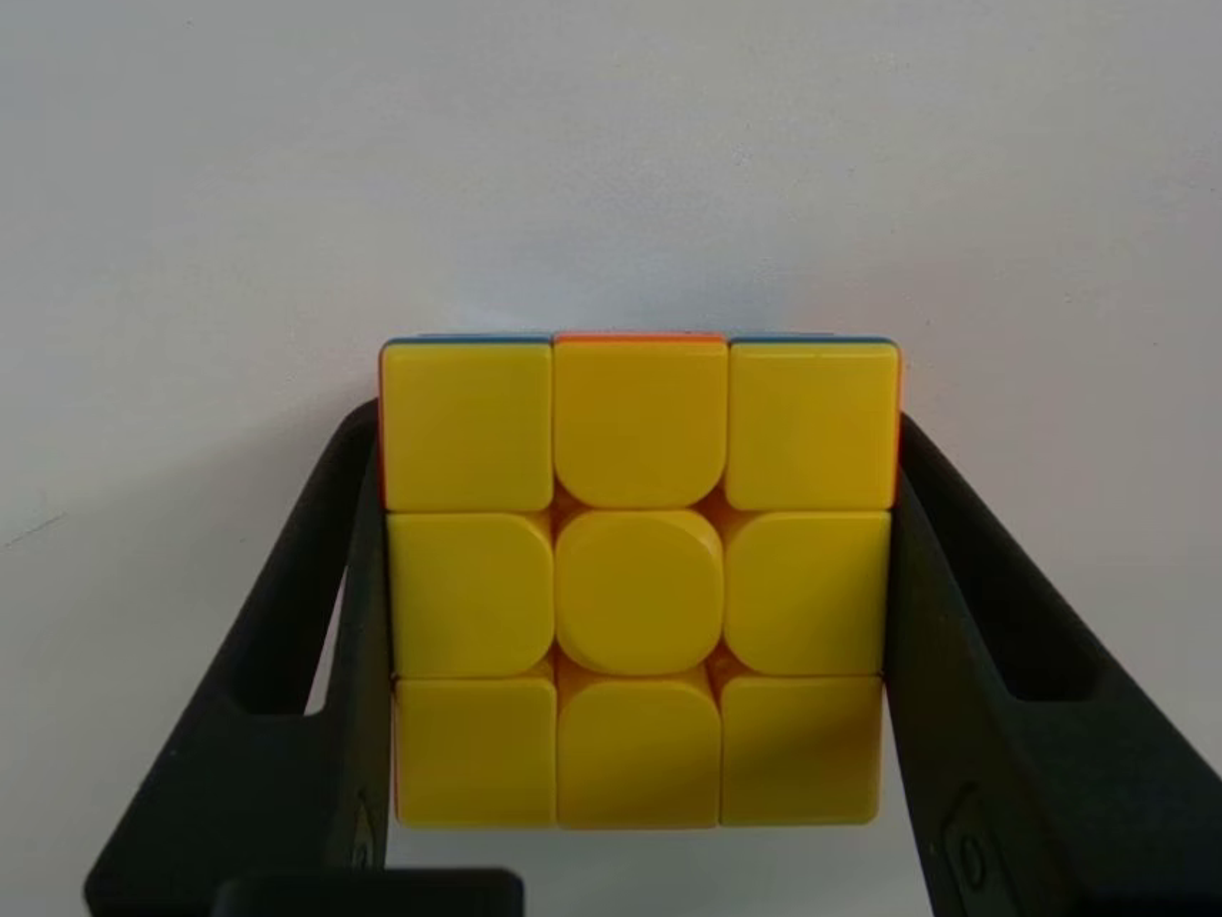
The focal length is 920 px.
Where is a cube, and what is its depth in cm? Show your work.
Position in the image: (637, 580)
Opposite edges: (556, 594), (724, 591)
Apparent size = √((724 - 556)² + (594 - 591)²) = 168 px
Physical size ≈ 2.0 cm
Depth = focal length · physical size / apparent size = 920 · 2.0 / 168 = 11.0 cm
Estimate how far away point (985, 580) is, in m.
0.103
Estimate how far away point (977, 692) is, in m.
0.085
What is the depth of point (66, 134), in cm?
14.6
